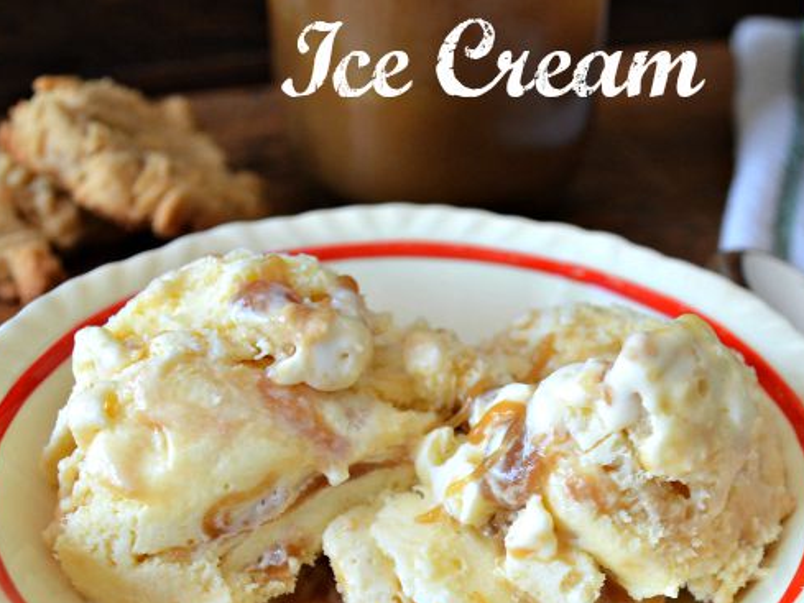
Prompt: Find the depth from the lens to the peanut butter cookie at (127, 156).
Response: 418 mm

